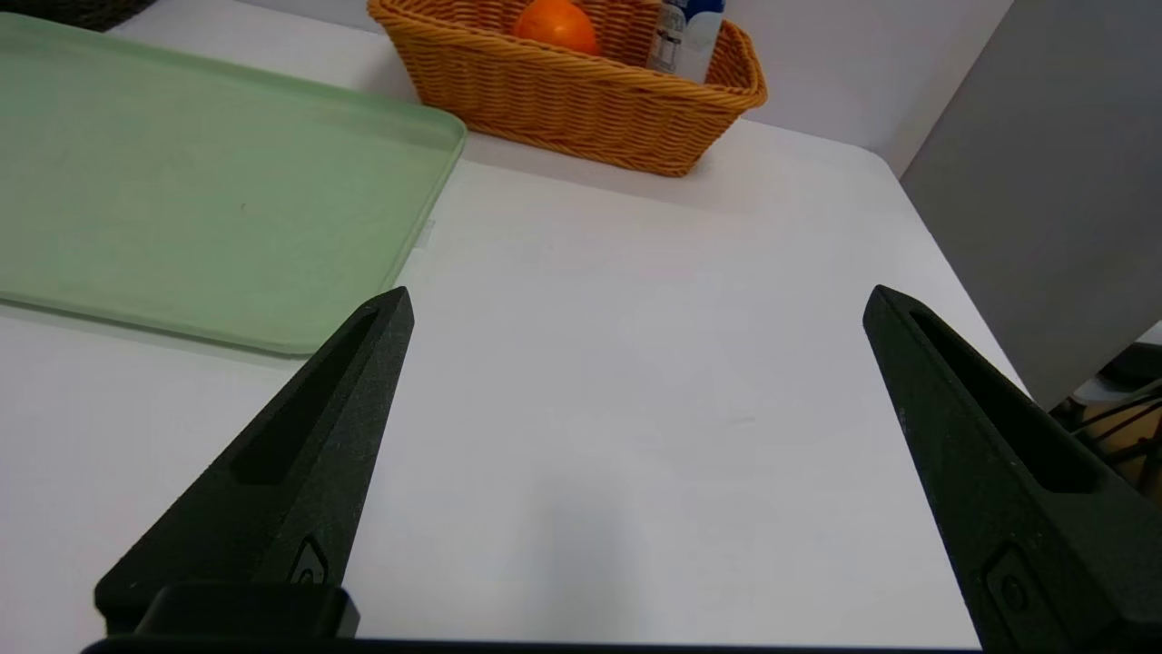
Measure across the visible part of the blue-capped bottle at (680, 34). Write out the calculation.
Real size ≈ 4.7 cm
Endpoints: (656, 29), (715, 42)
Size in the image = √((715 - 656)² + (42 - 29)²) = 60 px
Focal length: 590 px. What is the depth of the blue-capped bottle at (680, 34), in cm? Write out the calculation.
Distance = focal length · real size / size in the image = 590 · 4.7 / 60 = 46.2 cm
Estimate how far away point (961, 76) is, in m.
0.58
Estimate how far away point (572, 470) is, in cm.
26.9
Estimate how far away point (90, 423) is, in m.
0.24
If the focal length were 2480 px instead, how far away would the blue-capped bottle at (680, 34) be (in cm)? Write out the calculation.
Distance = focal length · real size / size in the image = 2480 · 4.7 / 60 = 194.3 cm
